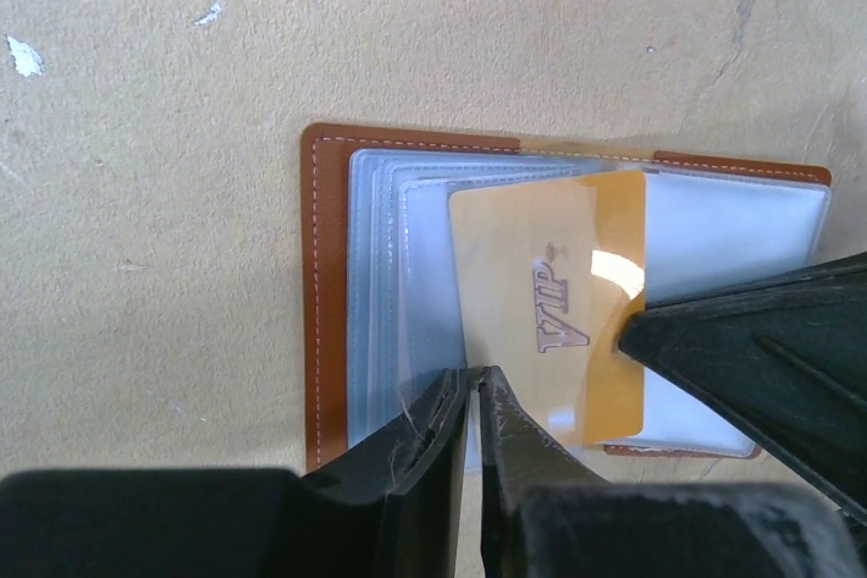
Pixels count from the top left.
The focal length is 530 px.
How far must the jaws travel forward to reach the level of the brown leather at <330, 141>? Reply in plain English. Close to 0.03 m.
How far left/right must the TCP travel to sit in line with the brown leather at <330, 141>? Reply in plain English. It's 0.03 m left.
